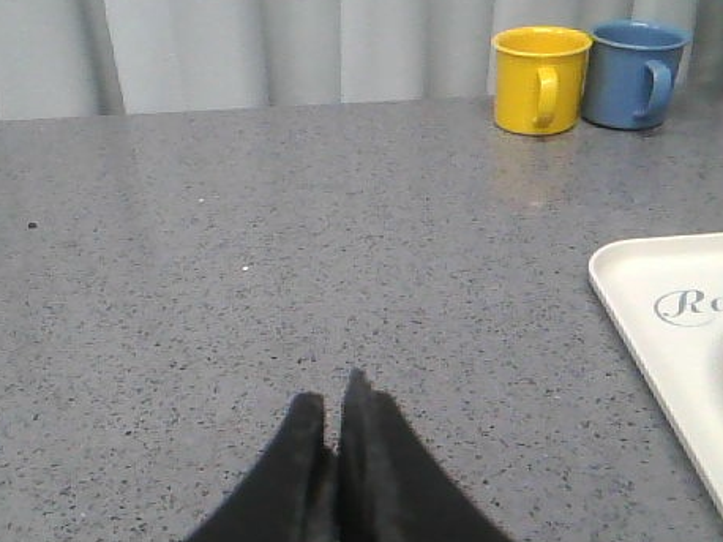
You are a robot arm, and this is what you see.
> Q: distance between pixel (502, 397) and pixel (640, 190) in cm? Leave out the unit.
24.7
> When you look at this picture and think about how far things are from the camera, which would you say is nearer, pixel (640, 190) or pixel (89, 5)?
pixel (640, 190)
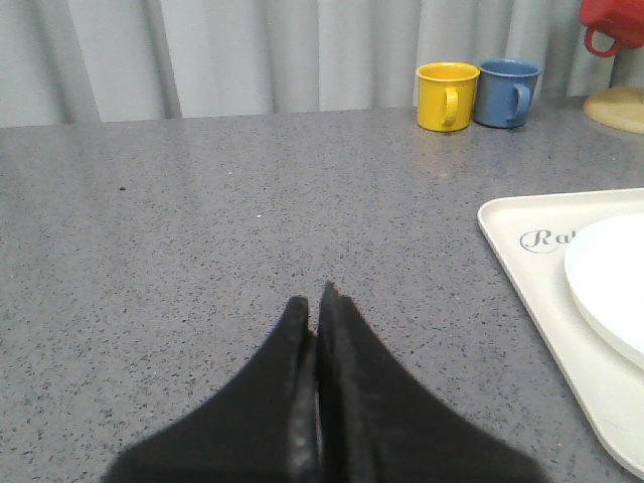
> Q: distance between pixel (214, 246) and pixel (211, 72) in cm? Leave out the unit.
33.9
> When you look at this picture and think about how far things are from the camera, which would you say is nearer, pixel (476, 223) or pixel (532, 439)?
pixel (532, 439)
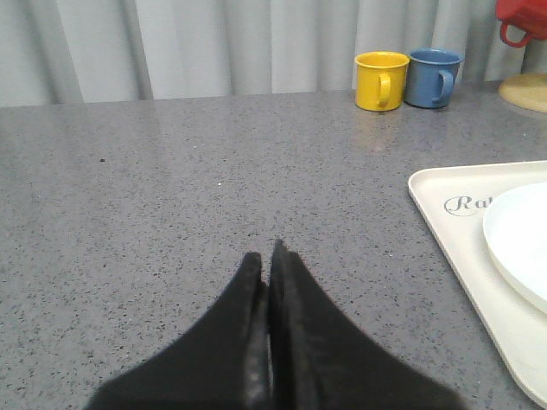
> Q: distance between pixel (403, 150) and pixel (140, 116) in cm? Leave out the unit.
38.8
> When you look at this picture and think about how far things are from the camera, which would you say is nearer, pixel (13, 336) or pixel (403, 150)?
pixel (13, 336)
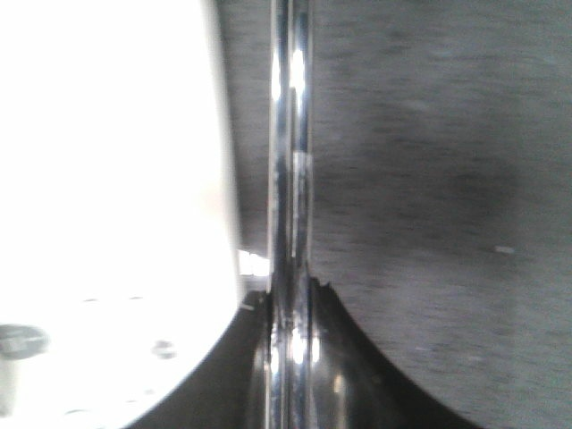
> Q: distance between pixel (449, 60) and pixel (530, 91) in cm? Leave out the unit.
4.0
> When you look at this picture and think about how far things are from the camera, which would you say is nearer, pixel (466, 399) or pixel (292, 408)?
pixel (292, 408)
